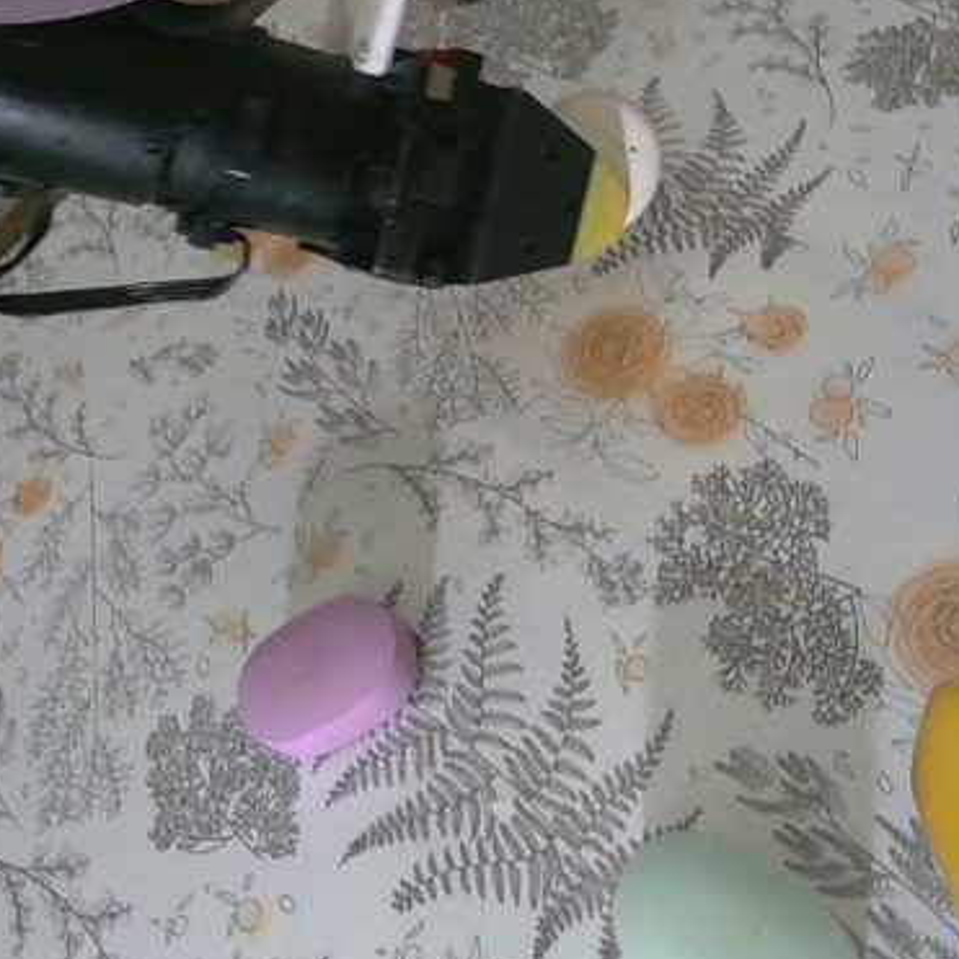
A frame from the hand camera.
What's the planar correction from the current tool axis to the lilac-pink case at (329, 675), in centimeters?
2.3 centimeters to the left, 15.5 centimeters down
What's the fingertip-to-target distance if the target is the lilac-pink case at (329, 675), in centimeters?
23.7 centimeters
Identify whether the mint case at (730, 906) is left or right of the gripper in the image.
right
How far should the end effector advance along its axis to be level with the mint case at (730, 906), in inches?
3.6 inches
